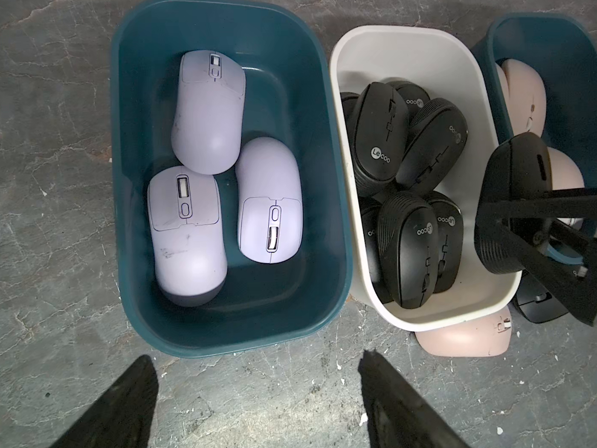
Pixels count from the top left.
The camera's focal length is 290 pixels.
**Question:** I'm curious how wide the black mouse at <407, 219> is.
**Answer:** approx. 51mm

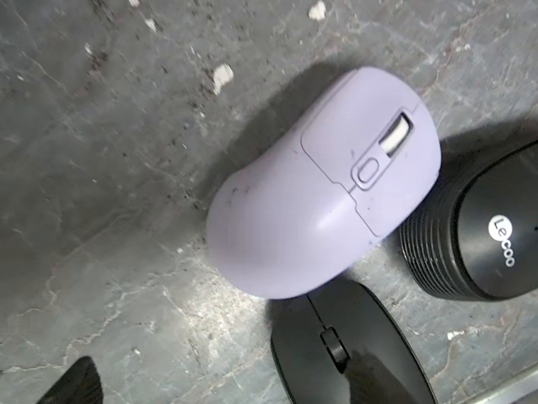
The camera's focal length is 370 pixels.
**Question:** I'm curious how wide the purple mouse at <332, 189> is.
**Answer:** approx. 55mm

